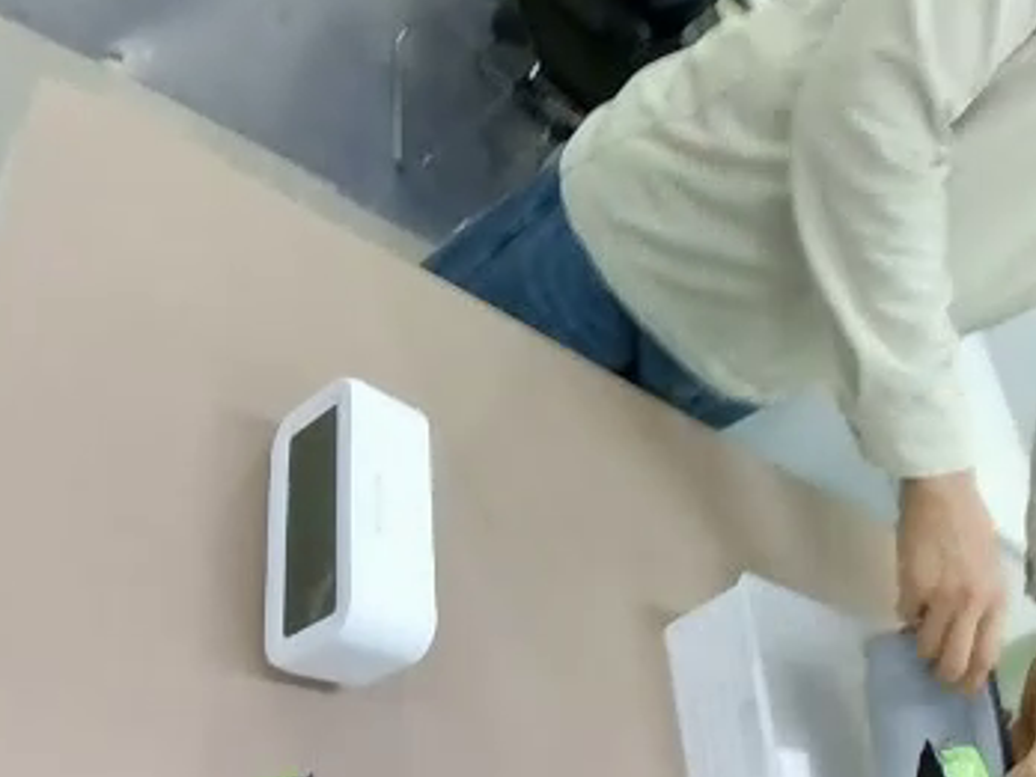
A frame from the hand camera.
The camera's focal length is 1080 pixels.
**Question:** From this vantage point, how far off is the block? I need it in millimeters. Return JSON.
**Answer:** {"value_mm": 462}

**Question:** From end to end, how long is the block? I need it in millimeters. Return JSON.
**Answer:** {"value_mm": 142}

